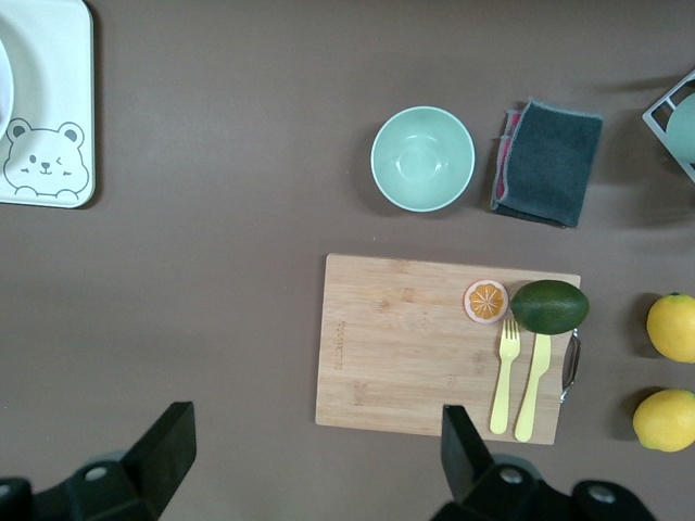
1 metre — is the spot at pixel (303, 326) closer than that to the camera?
Yes.
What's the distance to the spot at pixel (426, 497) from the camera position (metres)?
0.601 metres.
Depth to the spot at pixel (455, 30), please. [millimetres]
521 millimetres.
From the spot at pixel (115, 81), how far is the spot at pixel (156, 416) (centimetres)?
46.5 centimetres.
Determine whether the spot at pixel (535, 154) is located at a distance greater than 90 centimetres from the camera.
No.
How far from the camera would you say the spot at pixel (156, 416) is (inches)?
23.8 inches.
